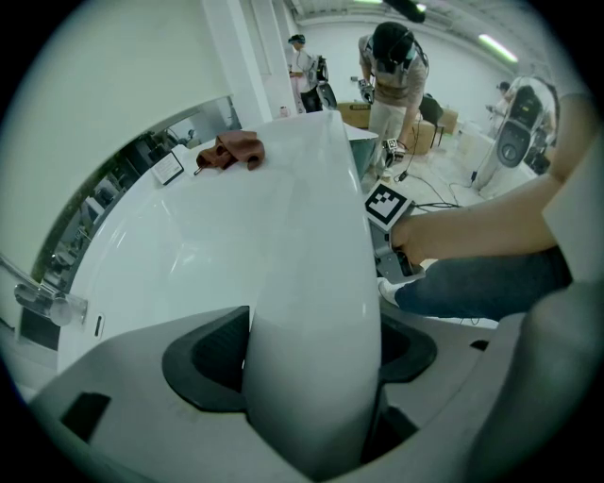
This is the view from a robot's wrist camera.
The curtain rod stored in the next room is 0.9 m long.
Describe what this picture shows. A fisheye view past dark gripper jaws shows a white bathtub with a cloth on its rim, and people working in a bright room behind it.
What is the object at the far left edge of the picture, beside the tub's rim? A metal faucet
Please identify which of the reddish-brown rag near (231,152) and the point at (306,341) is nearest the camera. the point at (306,341)
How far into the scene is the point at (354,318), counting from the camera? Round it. 7 cm
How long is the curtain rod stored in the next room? The curtain rod is 0.9 m long.
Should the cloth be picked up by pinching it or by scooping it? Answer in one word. Pinching
